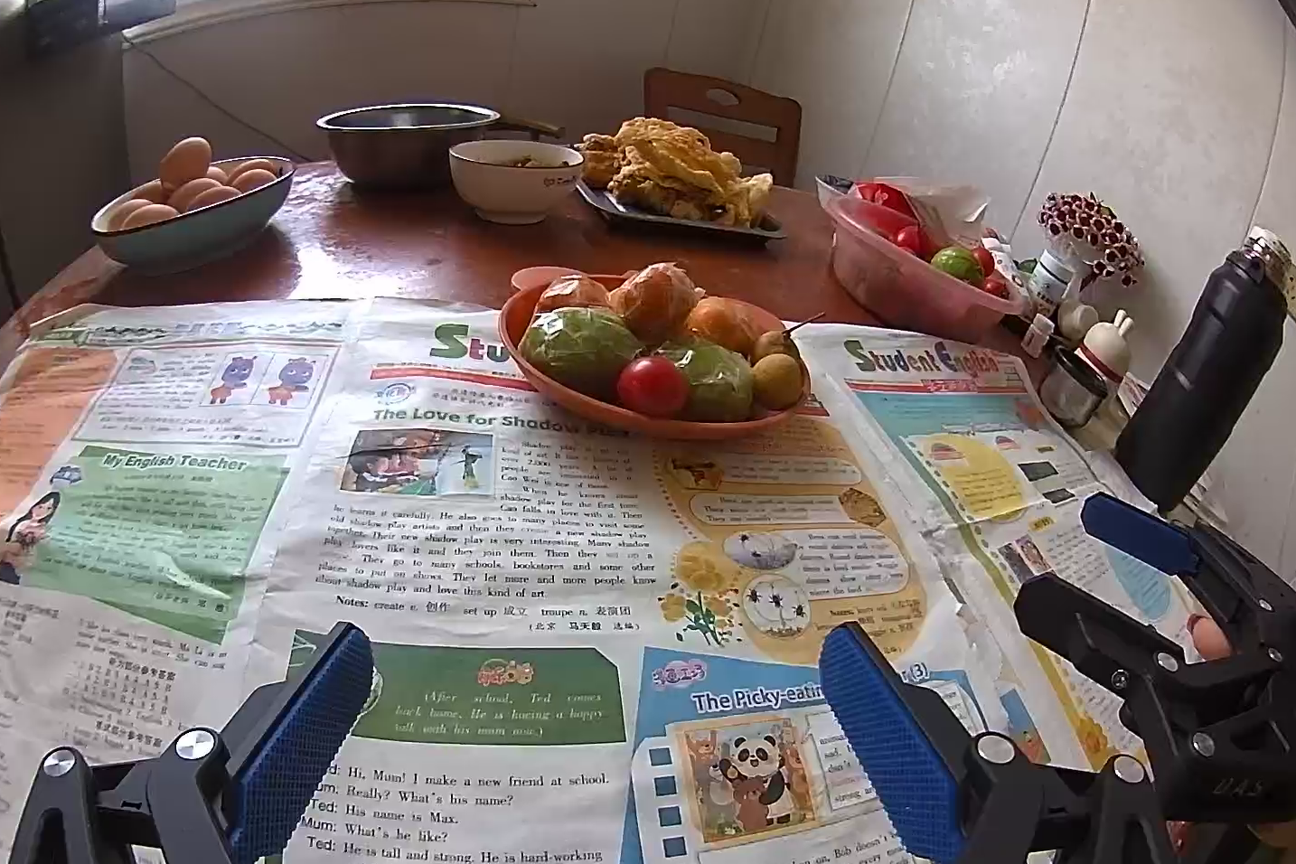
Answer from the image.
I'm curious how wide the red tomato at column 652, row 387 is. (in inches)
Approximately 1.2 in.
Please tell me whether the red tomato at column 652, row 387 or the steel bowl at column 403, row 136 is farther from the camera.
Farther: the steel bowl
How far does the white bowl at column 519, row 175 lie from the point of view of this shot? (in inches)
Its depth is about 14.8 in.
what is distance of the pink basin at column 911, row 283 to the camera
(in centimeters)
Maybe 37.5 cm.
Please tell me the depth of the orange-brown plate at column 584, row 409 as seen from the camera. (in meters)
Close to 0.229 m.
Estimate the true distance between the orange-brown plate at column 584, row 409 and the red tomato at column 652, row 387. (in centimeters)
I get 3.0 cm.
